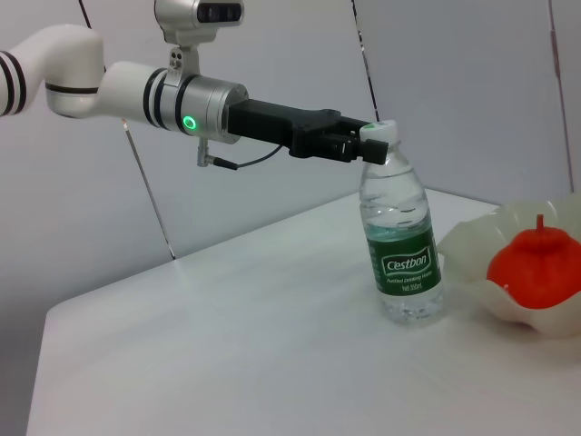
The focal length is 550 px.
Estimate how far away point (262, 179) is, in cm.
92.2
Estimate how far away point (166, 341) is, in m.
0.624
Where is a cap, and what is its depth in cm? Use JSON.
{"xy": [384, 131], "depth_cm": 46.6}
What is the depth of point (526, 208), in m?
0.573
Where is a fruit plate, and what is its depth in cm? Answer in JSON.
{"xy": [475, 241], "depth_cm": 55.0}
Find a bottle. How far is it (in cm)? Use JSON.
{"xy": [396, 217], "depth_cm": 47.0}
